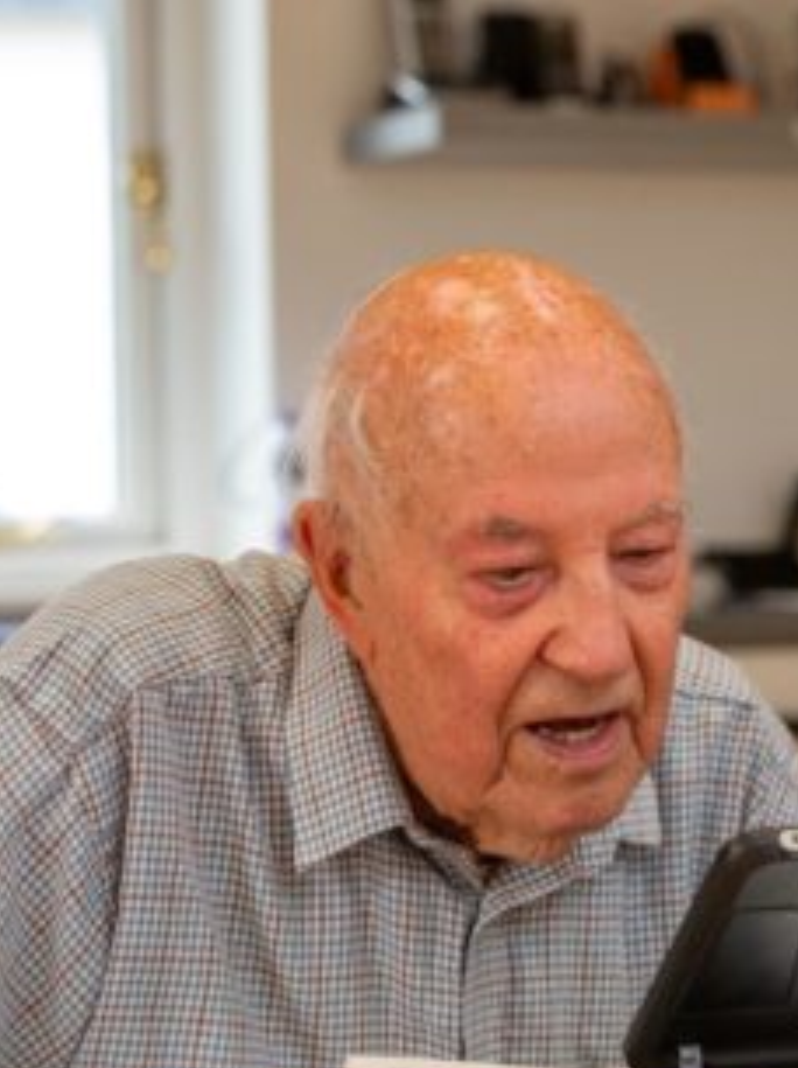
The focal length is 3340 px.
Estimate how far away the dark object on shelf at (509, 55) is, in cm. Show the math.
Edge pixels: (514, 9), (514, 99)
Physical size: about 13.3 cm
Size in the image = 99 - 9 = 90 px
Depth = focal length * physical size / size in the image = 3340 * 13.3 / 90 = 493.6 cm
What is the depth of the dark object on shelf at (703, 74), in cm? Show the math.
Edge pixels: (650, 93), (756, 93)
Physical size: about 16.2 cm
Size in the image = 756 - 650 = 106 px
Depth = focal length * physical size / size in the image = 3340 * 16.2 / 106 = 510.5 cm
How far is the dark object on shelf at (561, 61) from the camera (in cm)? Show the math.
Edge pixels: (559, 14), (564, 97)
Physical size: about 12.4 cm
Size in the image = sqrt((564 - 559)^2 + (97 - 14)^2) = 83 px
Depth = focal length * physical size / size in the image = 3340 * 12.4 / 83 = 499.0 cm
